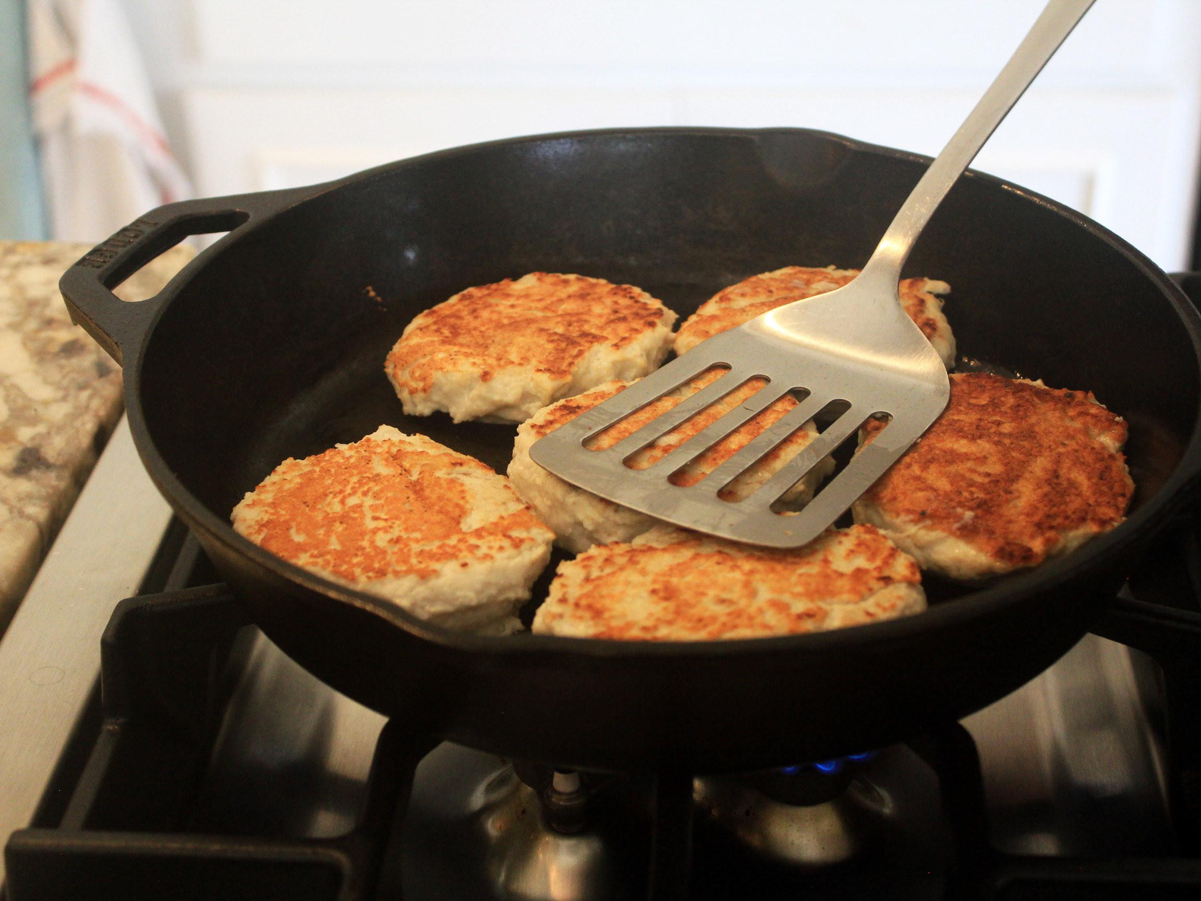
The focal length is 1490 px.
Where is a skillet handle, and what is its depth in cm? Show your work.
Location: (139, 253)
Endpoints: (72, 318), (313, 188)
Size in the image = √((313 - 72)² + (318 - 188)²) = 274 px
Real size ≈ 8.0 cm
Distance = focal length · real size / size in the image = 1490 · 8.0 / 274 = 43.5 cm
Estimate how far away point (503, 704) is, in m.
0.33
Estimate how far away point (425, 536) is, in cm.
40.6
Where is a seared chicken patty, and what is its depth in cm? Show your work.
Location: (728, 588)
Endpoints: (544, 601), (918, 577)
Size in the image = √((918 - 544)² + (601 - 577)²) = 375 px
Real size ≈ 9.5 cm
Distance = focal length · real size / size in the image = 1490 · 9.5 / 375 = 37.7 cm
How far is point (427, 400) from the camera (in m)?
0.49
